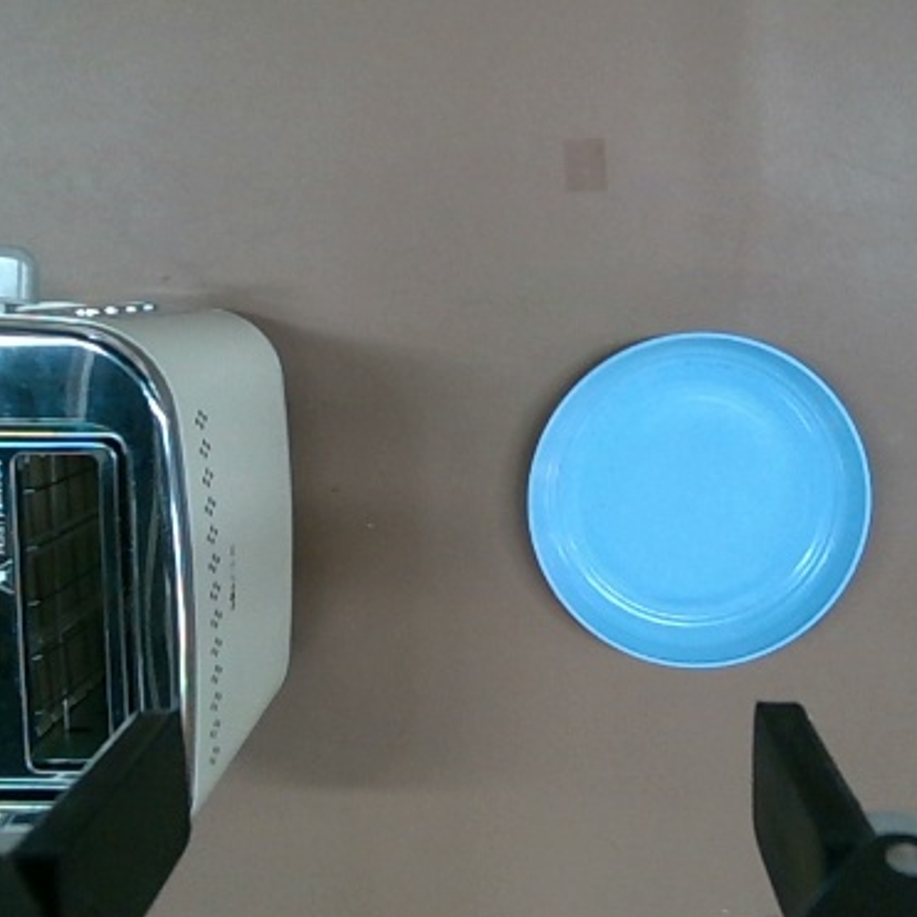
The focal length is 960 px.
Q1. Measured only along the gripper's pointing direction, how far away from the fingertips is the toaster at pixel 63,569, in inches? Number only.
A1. 10

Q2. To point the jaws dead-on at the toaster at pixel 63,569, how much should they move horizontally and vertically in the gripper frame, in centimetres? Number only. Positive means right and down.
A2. -20, 5

